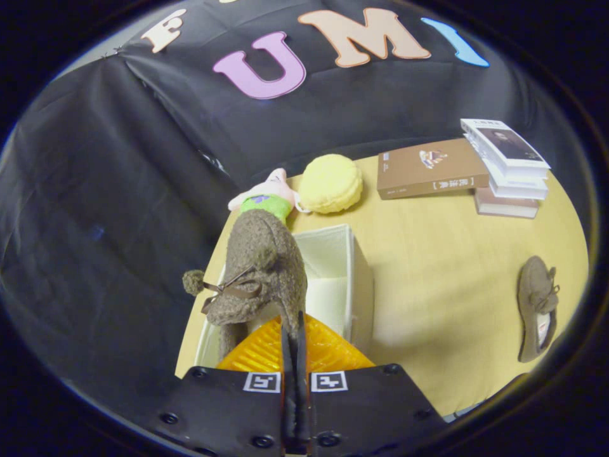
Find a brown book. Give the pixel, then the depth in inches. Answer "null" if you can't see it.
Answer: (431, 168), 15.9 inches
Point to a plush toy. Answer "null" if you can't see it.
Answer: (266, 197)
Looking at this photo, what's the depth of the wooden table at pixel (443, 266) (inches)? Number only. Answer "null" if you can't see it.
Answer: 12.6
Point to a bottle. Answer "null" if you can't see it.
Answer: null
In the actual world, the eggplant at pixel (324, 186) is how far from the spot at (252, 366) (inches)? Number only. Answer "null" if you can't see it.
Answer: null
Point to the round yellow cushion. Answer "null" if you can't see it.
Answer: (330, 183)
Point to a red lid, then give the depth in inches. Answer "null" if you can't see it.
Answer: null
